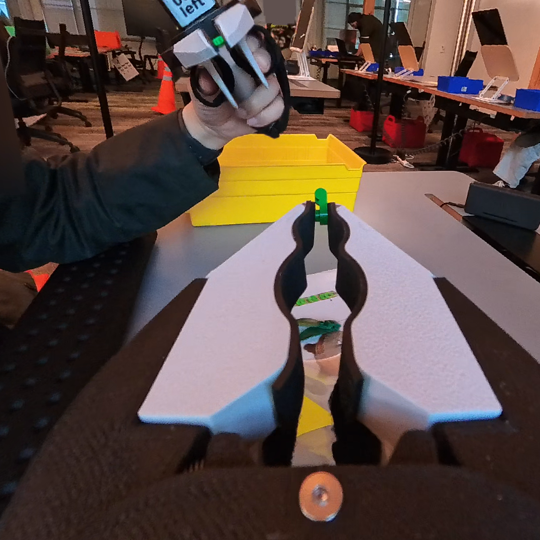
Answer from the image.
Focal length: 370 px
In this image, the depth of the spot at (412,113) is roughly 408.0 centimeters.
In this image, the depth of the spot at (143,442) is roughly 6.7 centimeters.
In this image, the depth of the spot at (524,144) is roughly 227.7 centimeters.
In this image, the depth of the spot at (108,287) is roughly 43.4 centimeters.
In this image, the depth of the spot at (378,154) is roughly 334.9 centimeters.
